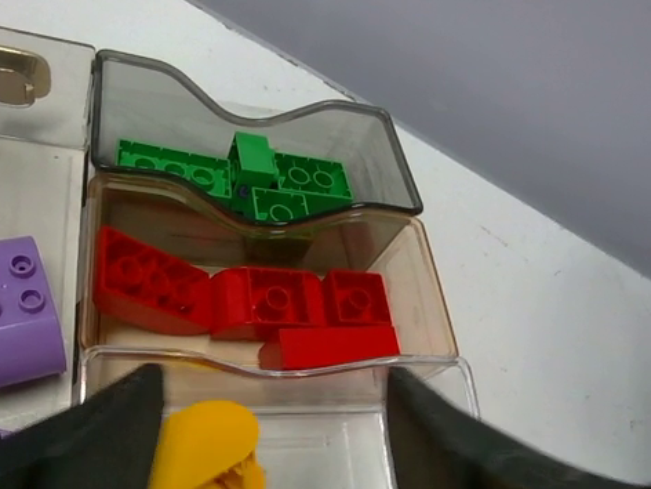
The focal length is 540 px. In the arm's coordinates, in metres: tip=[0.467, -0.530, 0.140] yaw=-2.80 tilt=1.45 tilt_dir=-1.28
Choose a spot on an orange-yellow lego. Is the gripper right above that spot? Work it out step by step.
Orange-yellow lego: pixel (208, 478)
Where the gripper would land: (211, 455)
Gap right in the picture ~ 0.000 m
Gap up in the picture ~ -0.009 m
Picture right, in the arm's axes = (cos(yaw), sin(yaw)) = (cos(-2.80), sin(-2.80)) = (-0.942, -0.335)
Picture up, in the arm's axes = (-sin(yaw), cos(yaw)) = (0.335, -0.942)
Move = gap right * picture right + gap up * picture up = 0.000 * (-0.942, -0.335) + (-0.009) * (0.335, -0.942) = (-0.003, 0.008) m
Target = tip + move = (0.467, -0.530) + (-0.003, 0.008) = (0.464, -0.522) m
Length of the move = sqrt((-0.003)**2 + 0.008**2) = 0.009 m
Lined up (within 0.02 m)? 0.009 < 0.02, so yes
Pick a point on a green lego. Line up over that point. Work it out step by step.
Green lego: pixel (208, 173)
Where the gripper would land: (211, 455)
Gap right in the picture ~ -0.012 m
Gap up in the picture ~ 0.168 m
Picture right, in the arm's axes = (cos(yaw), sin(yaw)) = (cos(-2.80), sin(-2.80)) = (-0.942, -0.335)
Picture up, in the arm's axes = (-sin(yaw), cos(yaw)) = (0.335, -0.942)
Move = gap right * picture right + gap up * picture up = -0.012 * (-0.942, -0.335) + 0.168 * (0.335, -0.942) = (0.068, -0.154) m
Target = tip + move = (0.467, -0.530) + (0.068, -0.154) = (0.535, -0.684) m
Length of the move = sqrt(0.068**2 + (-0.154)**2) = 0.168 m
Already lined up (within 0.02 m)? 0.168 >= 0.02, so no
